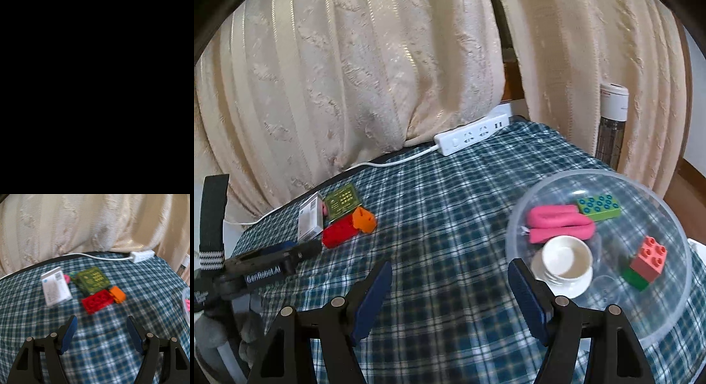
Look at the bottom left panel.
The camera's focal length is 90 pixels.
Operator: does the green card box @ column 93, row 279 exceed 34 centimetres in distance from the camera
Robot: no
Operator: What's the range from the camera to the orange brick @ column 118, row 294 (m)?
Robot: 0.195 metres.
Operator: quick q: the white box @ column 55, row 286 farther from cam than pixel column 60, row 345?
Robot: yes
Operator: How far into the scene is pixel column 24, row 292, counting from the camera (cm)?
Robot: Maybe 23.5 centimetres.
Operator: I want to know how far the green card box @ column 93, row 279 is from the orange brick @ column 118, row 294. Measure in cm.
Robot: Roughly 6.7 centimetres.
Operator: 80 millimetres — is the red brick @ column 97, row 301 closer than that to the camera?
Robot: no
